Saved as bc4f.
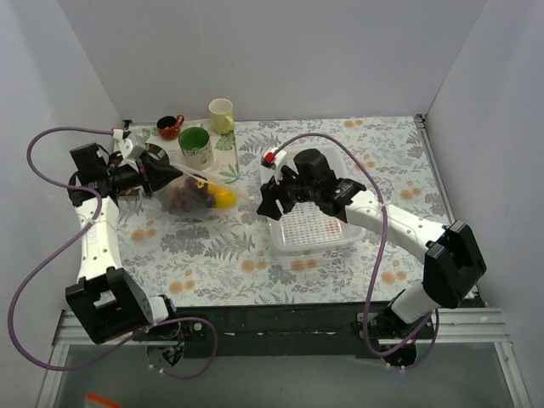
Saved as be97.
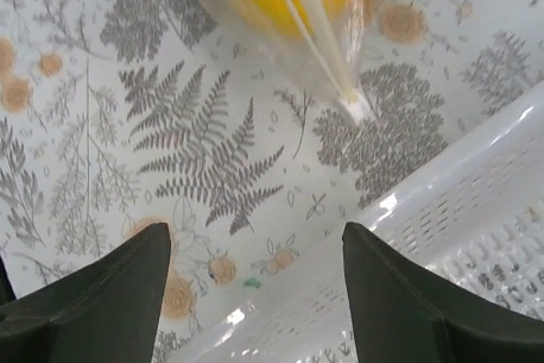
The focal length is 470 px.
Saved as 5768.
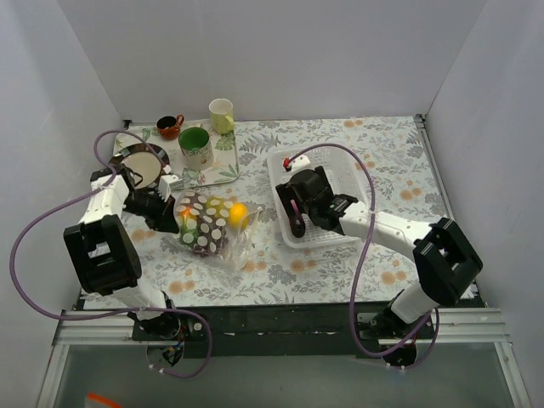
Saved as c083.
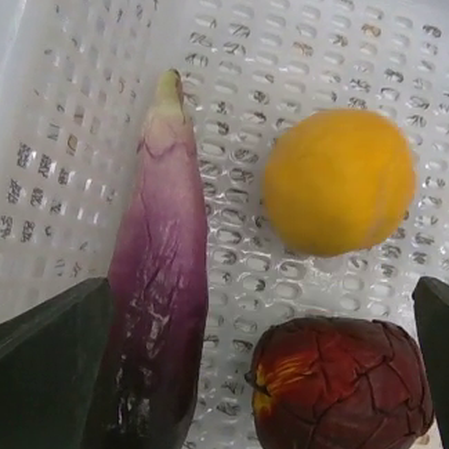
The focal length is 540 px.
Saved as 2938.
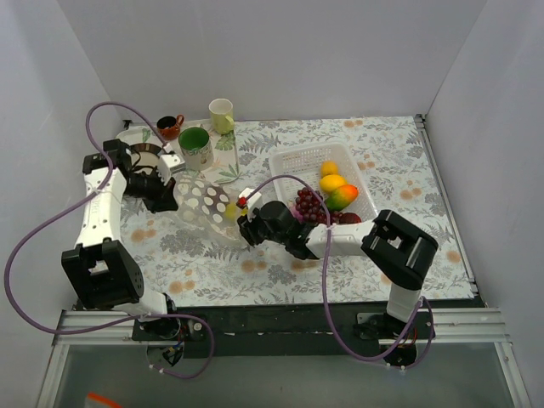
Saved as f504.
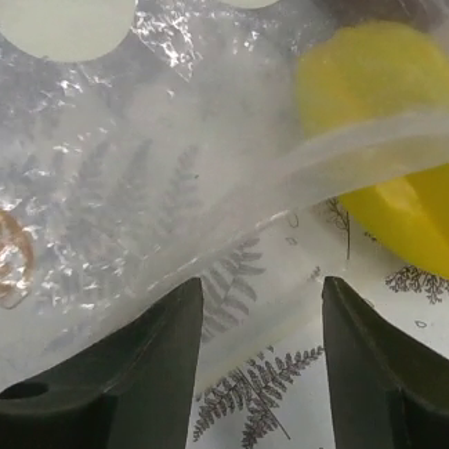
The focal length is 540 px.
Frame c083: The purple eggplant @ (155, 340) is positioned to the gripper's left.
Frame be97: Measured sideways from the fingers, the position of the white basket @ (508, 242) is 16 cm to the right.
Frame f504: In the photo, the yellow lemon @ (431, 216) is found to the right of the gripper.
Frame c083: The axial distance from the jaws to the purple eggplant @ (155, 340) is 1 cm.
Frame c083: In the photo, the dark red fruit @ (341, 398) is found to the right of the gripper.
